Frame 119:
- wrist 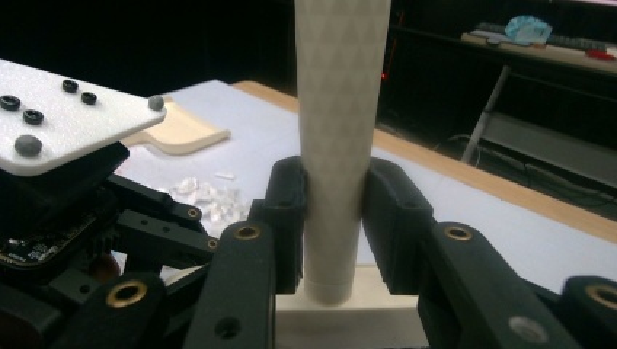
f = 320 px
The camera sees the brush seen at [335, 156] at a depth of 3.3 inches.
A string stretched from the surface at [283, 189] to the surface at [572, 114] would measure 72.4 inches.
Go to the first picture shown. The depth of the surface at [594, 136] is 56.2 inches.
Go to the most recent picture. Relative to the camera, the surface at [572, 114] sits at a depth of 56.4 inches.
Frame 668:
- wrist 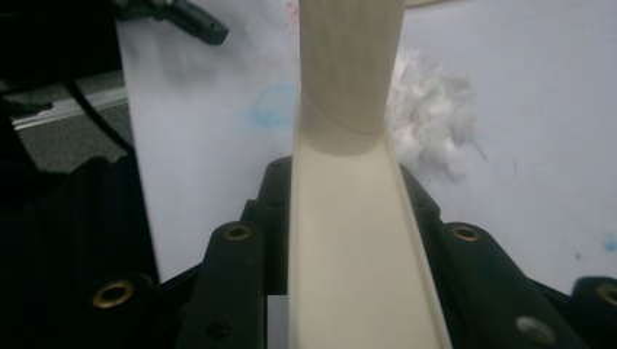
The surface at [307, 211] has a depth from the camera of 3.1 inches.
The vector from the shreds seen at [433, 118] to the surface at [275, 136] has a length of 4.4 inches.
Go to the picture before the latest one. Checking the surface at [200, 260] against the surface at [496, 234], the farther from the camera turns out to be the surface at [496, 234].
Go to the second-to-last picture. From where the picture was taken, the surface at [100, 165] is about 5.3 inches away.
